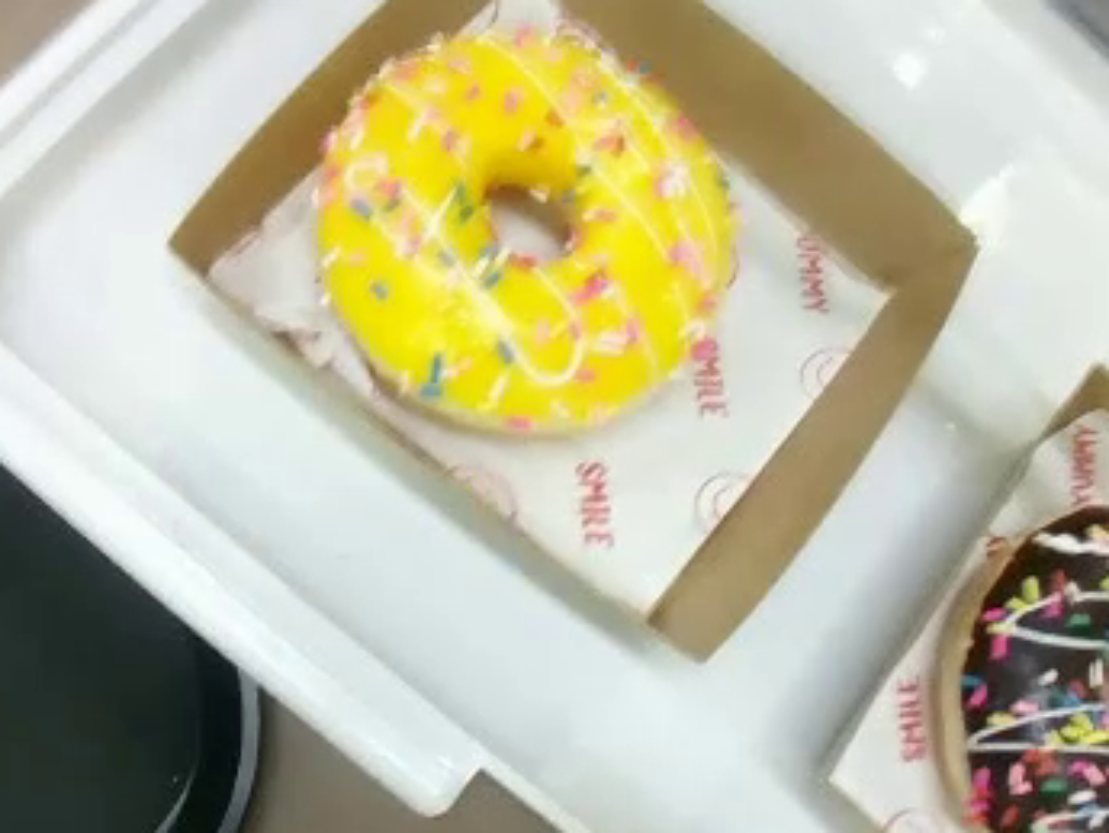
[request] quick one: in the image, would the white paper at pixel column 618, row 500 go down or up to get to the yellow donut at pixel column 496, row 339?
[reply] up
[request] From this view, does the yellow donut at pixel column 496, row 339 appear wider than 20 centimetres? Write 1 for yes and 0 for no.
[reply] 0
